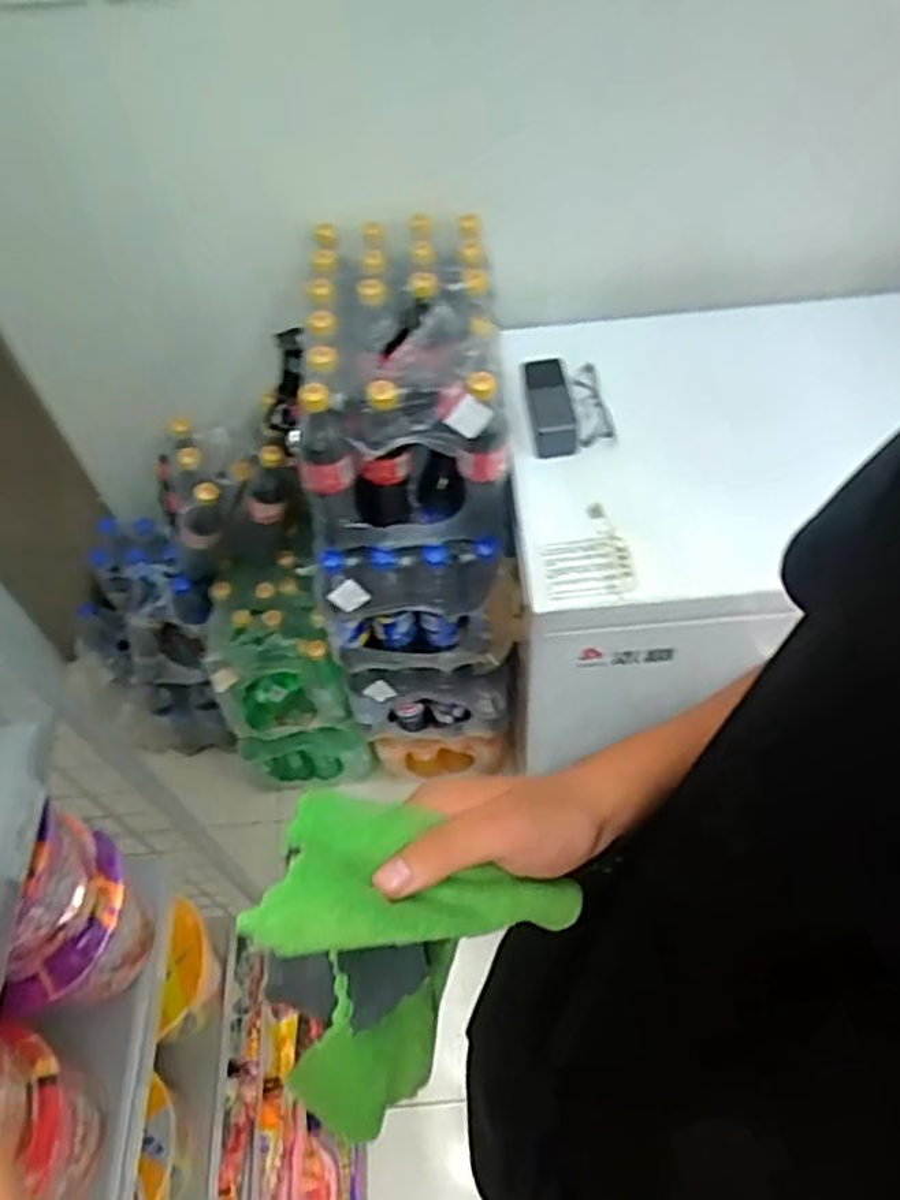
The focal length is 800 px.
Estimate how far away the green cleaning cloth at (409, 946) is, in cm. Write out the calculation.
Endpoints: (573, 880), (336, 1138)
Actual size ~ 15.7 cm
Size in pixels = sqrt((573 - 336)**2 + (1138 - 880)**2) = 350 px
Depth = focal length * actual size / size in pixels = 800 * 15.7 / 350 = 35.9 cm
